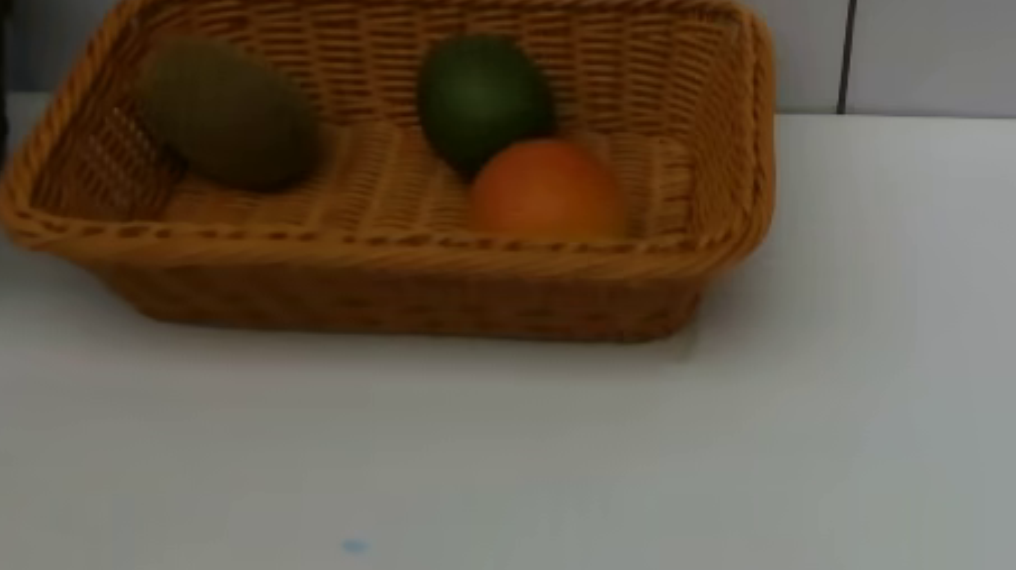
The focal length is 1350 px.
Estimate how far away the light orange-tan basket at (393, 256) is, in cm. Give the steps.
Physical span ≈ 29.7 cm
Edges: (18, 146), (773, 172)
Span in the image = √((773 − 18)² + (172 − 146)²) = 755 px
Distance from the camera = focal length × physical span ÷ span in the image = 1350 × 29.7 ÷ 755 = 53.1 cm
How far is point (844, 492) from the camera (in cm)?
50.2
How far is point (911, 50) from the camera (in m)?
0.646
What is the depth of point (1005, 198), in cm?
62.7
